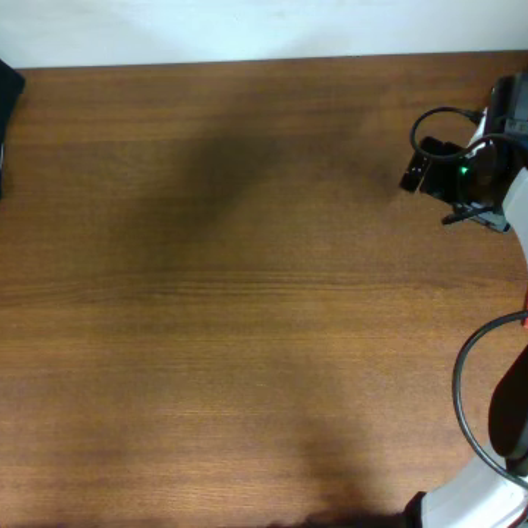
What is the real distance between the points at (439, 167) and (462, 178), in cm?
4.5
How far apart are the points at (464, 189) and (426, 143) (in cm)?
8.9
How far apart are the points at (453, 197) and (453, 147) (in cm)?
5.9
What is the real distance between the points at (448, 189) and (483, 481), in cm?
35.2
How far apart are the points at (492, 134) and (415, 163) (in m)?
0.12
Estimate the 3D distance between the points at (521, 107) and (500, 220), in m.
0.17
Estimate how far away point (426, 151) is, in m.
0.81
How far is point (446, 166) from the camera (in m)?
0.79
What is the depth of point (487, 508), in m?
0.59
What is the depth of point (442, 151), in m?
0.79
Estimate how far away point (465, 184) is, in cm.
74.7
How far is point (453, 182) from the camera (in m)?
0.78
